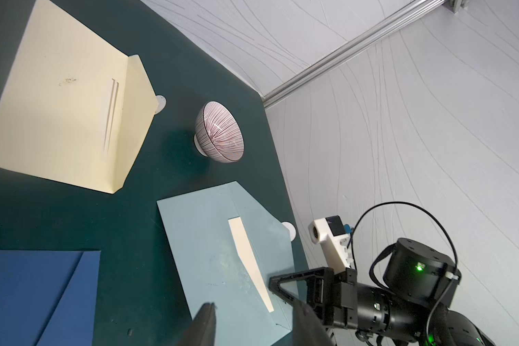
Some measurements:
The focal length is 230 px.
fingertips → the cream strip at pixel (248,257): 24.7 cm
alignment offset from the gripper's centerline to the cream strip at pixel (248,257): 1.3 cm left, 15.2 cm down
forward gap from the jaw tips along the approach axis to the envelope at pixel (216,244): 20.0 cm
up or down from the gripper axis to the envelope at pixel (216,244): down
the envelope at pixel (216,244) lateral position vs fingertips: 5.9 cm left
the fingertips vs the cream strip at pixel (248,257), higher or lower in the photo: lower
